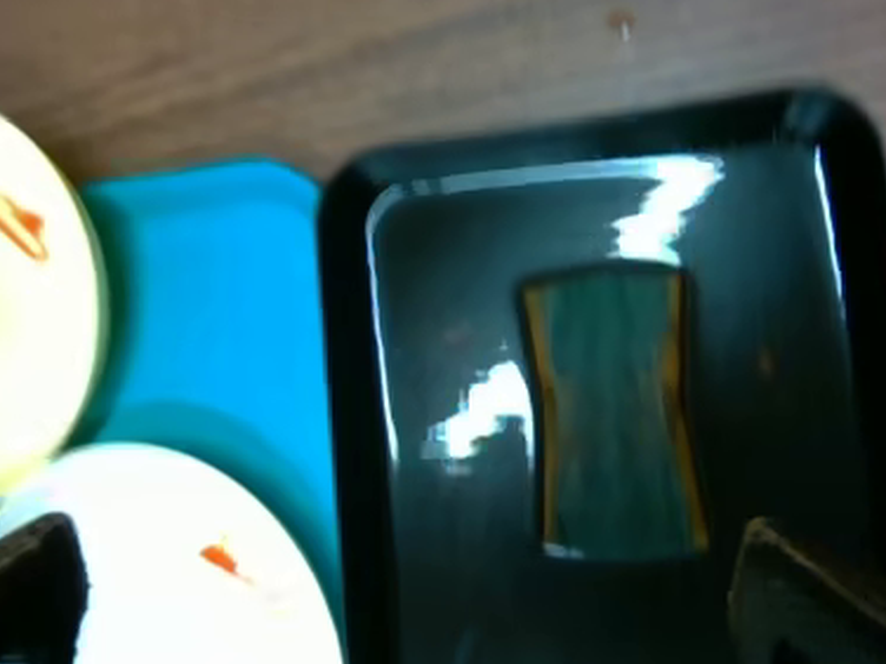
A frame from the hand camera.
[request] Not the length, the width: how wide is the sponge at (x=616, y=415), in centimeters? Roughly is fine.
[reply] 5 cm
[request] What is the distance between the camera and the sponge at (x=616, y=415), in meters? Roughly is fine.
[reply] 0.28 m
